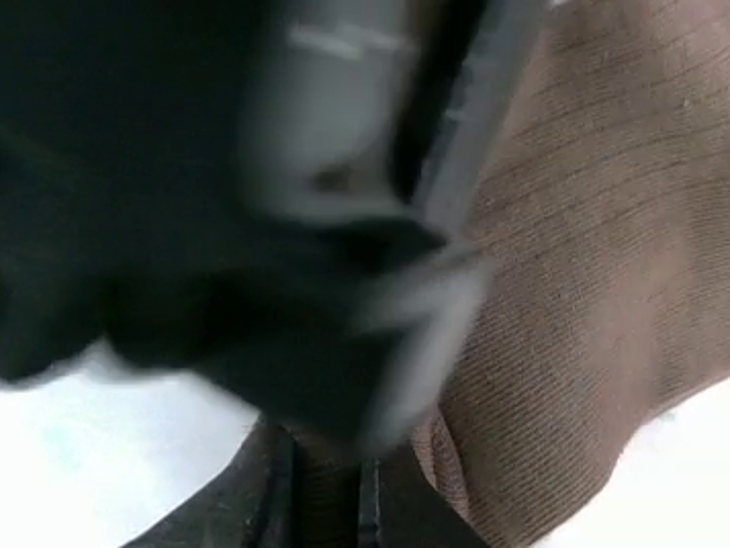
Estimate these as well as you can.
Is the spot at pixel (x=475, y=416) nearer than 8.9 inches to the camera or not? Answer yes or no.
yes

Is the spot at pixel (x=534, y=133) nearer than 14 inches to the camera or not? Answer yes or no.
yes

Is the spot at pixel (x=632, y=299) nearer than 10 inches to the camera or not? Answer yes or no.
yes

